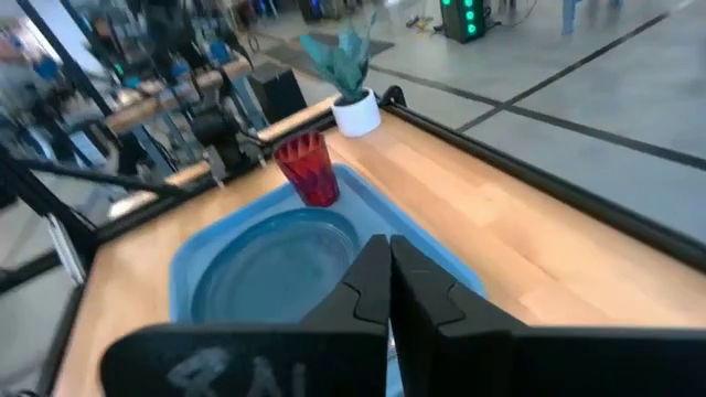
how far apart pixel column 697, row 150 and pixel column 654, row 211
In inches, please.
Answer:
18.1 inches or so.
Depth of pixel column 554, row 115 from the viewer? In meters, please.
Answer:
It's about 2.077 meters away.
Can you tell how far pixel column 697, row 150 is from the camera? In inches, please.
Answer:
Depth: 60.6 inches.
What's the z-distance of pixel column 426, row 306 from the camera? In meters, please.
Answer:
The depth is 0.067 meters.
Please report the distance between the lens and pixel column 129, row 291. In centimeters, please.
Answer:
Depth: 63.5 centimeters.
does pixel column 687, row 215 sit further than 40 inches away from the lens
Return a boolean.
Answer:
True
